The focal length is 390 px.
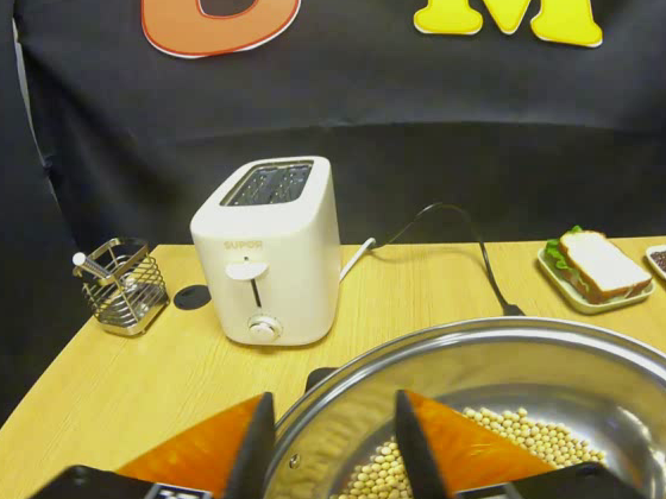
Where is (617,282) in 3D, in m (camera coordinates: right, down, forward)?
(0.341, 0.048, 0.362)

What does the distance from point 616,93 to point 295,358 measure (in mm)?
686

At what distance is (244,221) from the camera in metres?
0.31

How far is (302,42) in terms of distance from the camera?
0.48 metres

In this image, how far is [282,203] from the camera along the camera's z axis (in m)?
0.34

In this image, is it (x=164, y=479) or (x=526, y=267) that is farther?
(x=526, y=267)

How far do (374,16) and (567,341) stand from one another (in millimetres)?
527

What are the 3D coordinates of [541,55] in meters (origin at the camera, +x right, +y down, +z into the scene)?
(0.329, -0.347, 0.460)

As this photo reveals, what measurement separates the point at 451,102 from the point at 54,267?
756 millimetres

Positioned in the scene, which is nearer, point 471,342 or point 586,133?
point 471,342

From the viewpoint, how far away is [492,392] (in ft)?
0.67

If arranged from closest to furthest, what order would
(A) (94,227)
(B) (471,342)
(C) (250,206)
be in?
(B) (471,342) < (C) (250,206) < (A) (94,227)

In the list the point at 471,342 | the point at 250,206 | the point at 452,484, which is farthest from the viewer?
the point at 250,206

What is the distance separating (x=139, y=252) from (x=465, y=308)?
0.37 m

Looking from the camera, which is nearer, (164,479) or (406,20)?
(164,479)

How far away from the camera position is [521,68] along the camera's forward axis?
0.48 metres

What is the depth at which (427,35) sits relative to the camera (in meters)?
0.46

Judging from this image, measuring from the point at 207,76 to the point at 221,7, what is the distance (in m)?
0.13

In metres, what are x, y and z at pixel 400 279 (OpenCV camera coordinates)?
(0.086, 0.044, 0.479)

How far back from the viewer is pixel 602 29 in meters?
0.41

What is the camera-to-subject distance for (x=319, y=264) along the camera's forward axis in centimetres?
34.5

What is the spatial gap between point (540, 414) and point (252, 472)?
18.9 centimetres

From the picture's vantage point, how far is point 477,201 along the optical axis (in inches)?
23.24
